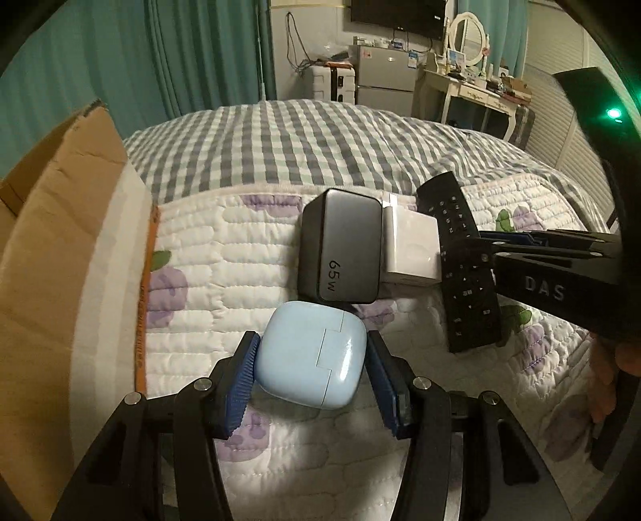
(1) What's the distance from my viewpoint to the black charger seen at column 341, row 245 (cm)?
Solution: 13.5
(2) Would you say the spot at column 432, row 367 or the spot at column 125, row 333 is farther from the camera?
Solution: spot at column 432, row 367
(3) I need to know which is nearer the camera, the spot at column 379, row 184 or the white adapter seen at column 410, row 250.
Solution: white adapter seen at column 410, row 250
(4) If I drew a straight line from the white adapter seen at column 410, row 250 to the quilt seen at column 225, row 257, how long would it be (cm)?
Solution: 12.2
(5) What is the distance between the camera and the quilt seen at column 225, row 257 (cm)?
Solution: 15.2
